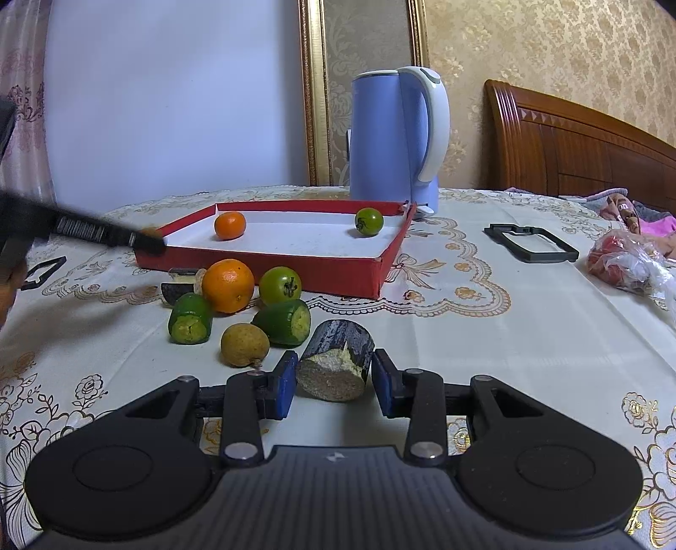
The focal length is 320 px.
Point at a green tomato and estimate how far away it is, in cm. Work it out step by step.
Location: (280, 286)
Opposite edges: (258, 289), (301, 280)
Apparent span = sqrt((301 - 258)**2 + (289 - 280)**2) = 44 px
True span ~ 3.4 cm
Distance from the camera = focal length * true span / apparent span = 320 * 3.4 / 44 = 24.7 cm
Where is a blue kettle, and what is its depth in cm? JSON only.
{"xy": [397, 140], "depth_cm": 41.8}
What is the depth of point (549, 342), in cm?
18.5
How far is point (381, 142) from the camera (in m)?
0.426
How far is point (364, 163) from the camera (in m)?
0.453
